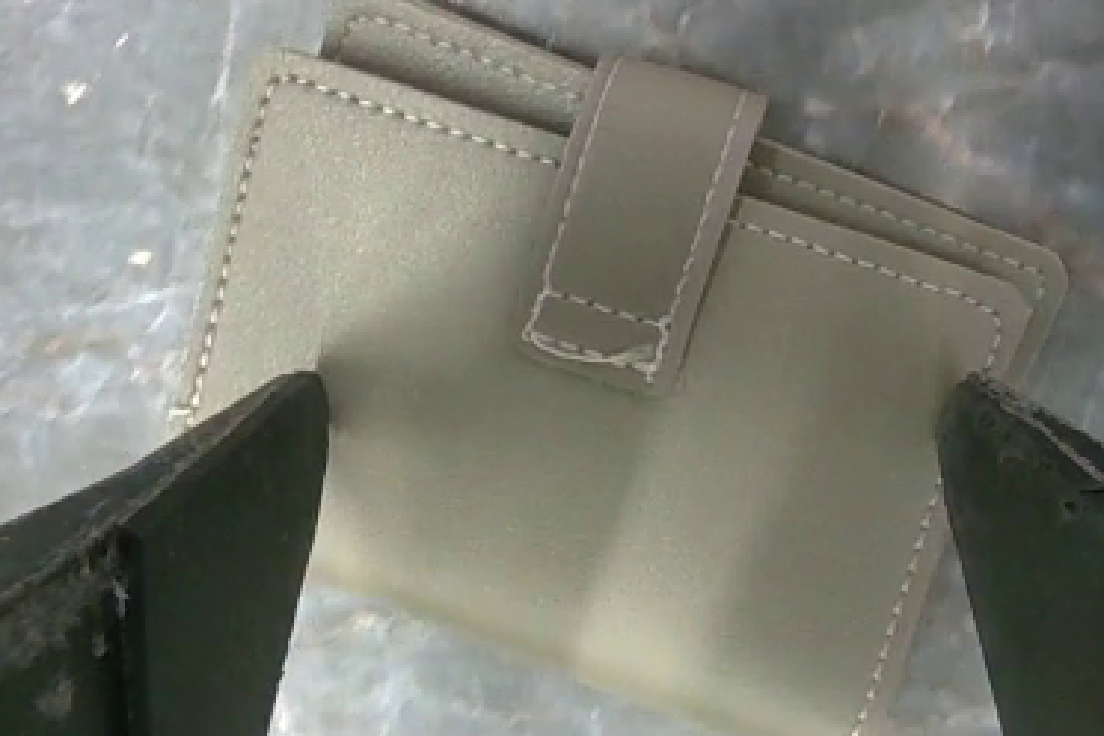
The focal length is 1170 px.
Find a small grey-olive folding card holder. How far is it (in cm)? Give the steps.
Location: (639, 354)
Opposite edges: (220, 211), (936, 491)
Apparent span = sqrt((936 - 220)^2 + (491 - 211)^2) = 769 px
True span: about 10.3 cm
Depth = focal length * true span / apparent span = 1170 * 10.3 / 769 = 15.7 cm
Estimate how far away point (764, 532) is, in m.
0.155
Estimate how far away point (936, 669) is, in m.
0.169
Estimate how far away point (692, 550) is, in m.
0.156
